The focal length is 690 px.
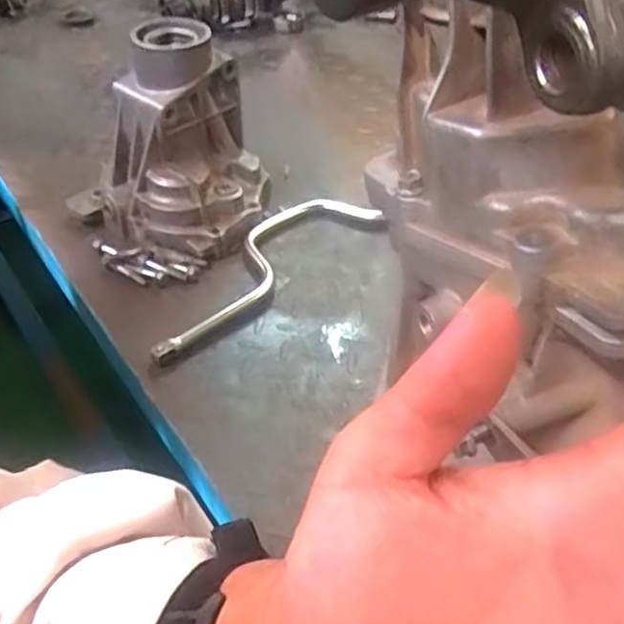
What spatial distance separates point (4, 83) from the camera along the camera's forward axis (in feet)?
2.85

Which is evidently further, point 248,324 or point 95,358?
point 95,358

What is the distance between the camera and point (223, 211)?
645mm

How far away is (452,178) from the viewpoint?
1.005 ft

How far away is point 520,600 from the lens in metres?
0.17

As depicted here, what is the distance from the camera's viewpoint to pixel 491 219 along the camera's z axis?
29.9 cm

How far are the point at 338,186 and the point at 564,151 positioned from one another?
49.0 centimetres

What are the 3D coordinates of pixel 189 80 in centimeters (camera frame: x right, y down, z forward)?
(-10.8, -20.3, 61.1)

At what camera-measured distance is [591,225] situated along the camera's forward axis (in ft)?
0.90

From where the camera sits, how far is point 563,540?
0.544 ft

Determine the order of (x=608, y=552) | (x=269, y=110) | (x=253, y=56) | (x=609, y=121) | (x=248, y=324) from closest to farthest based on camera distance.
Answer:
1. (x=608, y=552)
2. (x=609, y=121)
3. (x=248, y=324)
4. (x=269, y=110)
5. (x=253, y=56)

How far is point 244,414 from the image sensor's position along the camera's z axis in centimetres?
52.1

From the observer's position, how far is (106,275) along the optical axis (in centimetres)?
62.4

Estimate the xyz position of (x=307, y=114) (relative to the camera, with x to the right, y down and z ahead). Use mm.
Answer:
(-6, -234, 831)

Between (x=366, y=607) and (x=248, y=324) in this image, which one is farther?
(x=248, y=324)

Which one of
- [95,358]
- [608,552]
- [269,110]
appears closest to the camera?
[608,552]

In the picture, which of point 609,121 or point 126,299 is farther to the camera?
point 126,299

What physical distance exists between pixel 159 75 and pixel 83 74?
1.205 ft

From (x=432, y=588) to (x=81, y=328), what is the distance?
4.697 ft

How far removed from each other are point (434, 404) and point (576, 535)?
0.146 ft

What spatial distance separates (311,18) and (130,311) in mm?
576

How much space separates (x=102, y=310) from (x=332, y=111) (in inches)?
15.44

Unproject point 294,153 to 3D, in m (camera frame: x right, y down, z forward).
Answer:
(-0.020, -0.172, 0.761)
